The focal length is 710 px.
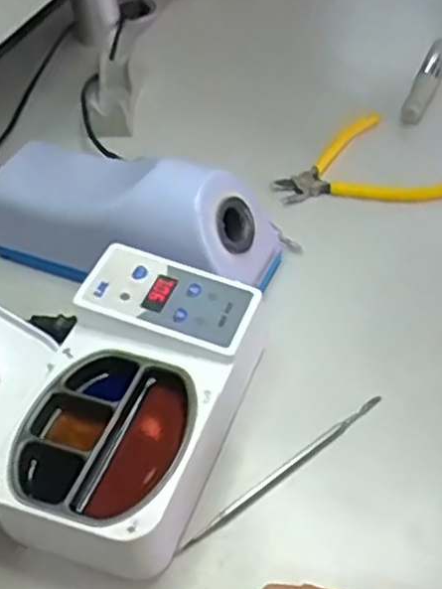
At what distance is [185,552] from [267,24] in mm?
949

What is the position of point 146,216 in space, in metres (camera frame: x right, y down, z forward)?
(-0.052, -0.054, 0.505)

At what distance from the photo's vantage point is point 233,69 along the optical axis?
4.055 feet

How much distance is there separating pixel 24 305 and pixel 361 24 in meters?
0.777

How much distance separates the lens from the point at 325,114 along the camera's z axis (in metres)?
1.301

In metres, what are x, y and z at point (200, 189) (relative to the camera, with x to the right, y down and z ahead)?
(-0.014, -0.072, 0.499)

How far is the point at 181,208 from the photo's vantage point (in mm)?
497

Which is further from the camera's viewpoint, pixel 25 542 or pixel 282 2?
pixel 282 2

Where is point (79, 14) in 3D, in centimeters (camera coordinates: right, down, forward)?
(-15.8, -31.4, 84.3)

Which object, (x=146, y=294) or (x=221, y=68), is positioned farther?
(x=221, y=68)

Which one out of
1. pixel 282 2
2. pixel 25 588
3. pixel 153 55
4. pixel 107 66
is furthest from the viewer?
pixel 153 55

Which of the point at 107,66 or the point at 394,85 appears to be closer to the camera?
the point at 107,66

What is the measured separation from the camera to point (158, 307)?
45.6cm

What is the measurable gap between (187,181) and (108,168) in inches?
2.41

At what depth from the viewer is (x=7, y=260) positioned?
585mm

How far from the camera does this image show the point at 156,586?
387mm

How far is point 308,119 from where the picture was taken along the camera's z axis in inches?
51.84

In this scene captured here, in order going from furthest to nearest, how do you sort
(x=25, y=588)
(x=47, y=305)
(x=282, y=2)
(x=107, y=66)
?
(x=282, y=2), (x=107, y=66), (x=47, y=305), (x=25, y=588)

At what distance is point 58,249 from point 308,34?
2.476 feet

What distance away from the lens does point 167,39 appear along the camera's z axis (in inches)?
46.79

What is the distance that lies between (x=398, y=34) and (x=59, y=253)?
769 millimetres

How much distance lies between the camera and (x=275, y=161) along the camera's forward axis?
55.50 inches

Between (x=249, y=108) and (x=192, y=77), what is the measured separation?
121mm
